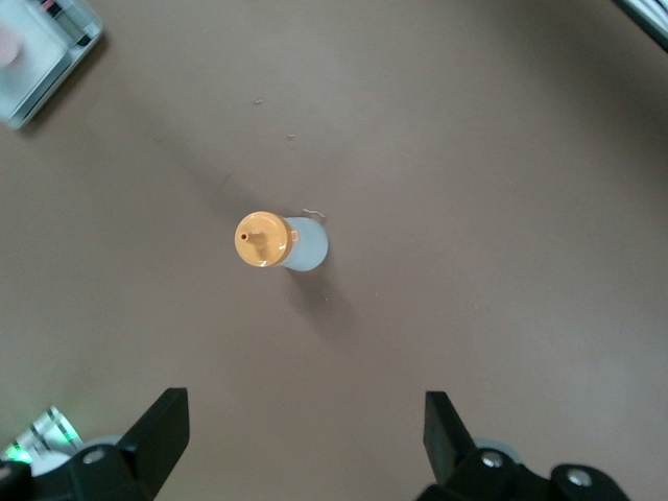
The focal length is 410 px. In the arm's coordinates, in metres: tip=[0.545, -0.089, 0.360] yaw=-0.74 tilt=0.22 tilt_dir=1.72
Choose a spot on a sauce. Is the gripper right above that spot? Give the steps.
Sauce: at (280, 240)
Going straight down, the gripper lands at: (374, 304)
Error right in the image ≈ -0.074 m
Error up in the image ≈ 0.076 m
Image right, in the arm's axes = (cos(yaw), sin(yaw)) = (cos(-0.74), sin(-0.74)) = (0.738, -0.674)
Image up, in the arm's axes = (-sin(yaw), cos(yaw)) = (0.674, 0.738)
Move = error right * image right + error up * image up = -0.074 * (0.738, -0.674) + 0.076 * (0.674, 0.738) = (-0.003, 0.106) m
New position = tip + move = (0.545, -0.089) + (-0.003, 0.106) = (0.542, 0.017) m
Length of the move = sqrt((-0.003)^2 + 0.106^2) = 0.106 m
Lined up (within 0.02 m)? 0.106 >= 0.02, so no
